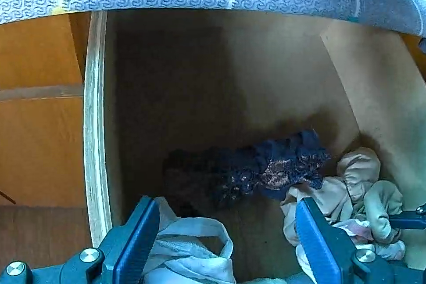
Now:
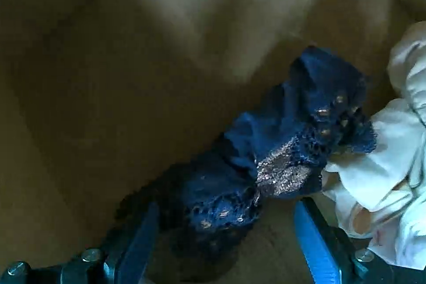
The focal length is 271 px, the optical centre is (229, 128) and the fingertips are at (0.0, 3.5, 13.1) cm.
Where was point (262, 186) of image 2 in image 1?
[264, 175]
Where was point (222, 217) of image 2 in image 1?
[241, 180]
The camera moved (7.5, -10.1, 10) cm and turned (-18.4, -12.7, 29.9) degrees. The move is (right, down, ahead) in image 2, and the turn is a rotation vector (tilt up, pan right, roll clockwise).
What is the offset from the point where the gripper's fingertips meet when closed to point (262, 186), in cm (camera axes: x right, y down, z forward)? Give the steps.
In image 1: (264, 175)
Lens distortion: small
With the camera's turn undone = (264, 175) rotated by (18.4, 12.7, -29.9) degrees = (323, 49)
Disparity in y = 49 - 186 = -137 px
Pixels from centre = 49 - 128 = -79 px
Depth = (focal length * move down - pixels from centre * move ahead) / disparity = (271 * (-10.1) - (-79) * 10) / (-137) = (-2737.1 - (-790)) / (-137) = -1947.1 / (-137) = 14.2 cm
Right of the camera = (x - centre x) * depth / focal length = (262 - 229) * 14.2 / 271 = 1.7 cm
Down from the camera = (y - centre y) * depth / focal length = (186 - 128) * 14.2 / 271 = 3.0 cm
From the fingertips = (right, down, depth) - fingertips = (1.7, 3.0, 14.2) - (0.0, 3.5, 13.1) = (1.7, -0.5, 1.1) cm
Between the fingers? maybe
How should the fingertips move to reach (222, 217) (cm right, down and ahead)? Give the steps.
In image 1: (241, 180)
Lens distortion: small
With the camera's turn undone = (241, 180) rotated by (18.4, 12.7, -29.9) degrees = (303, 67)
Disparity in y = 67 - 217 = -150 px
Pixels from centre = 67 - 128 = -61 px
Depth = (focal length * move down - pixels from centre * move ahead) / disparity = (271 * (-10.1) - (-61) * 10) / (-150) = (-2737.1 - (-610)) / (-150) = -2127.1 / (-150) = 14.2 cm
Right of the camera ≈ -0.4 cm
Down from the camera ≈ 4.9 cm
From the fingertips = (right, down, depth) - fingertips = (-0.4, 4.9, 14.2) - (0.0, 3.5, 13.1) = (-0.4, 1.4, 1.1) cm
Between the fingers? maybe
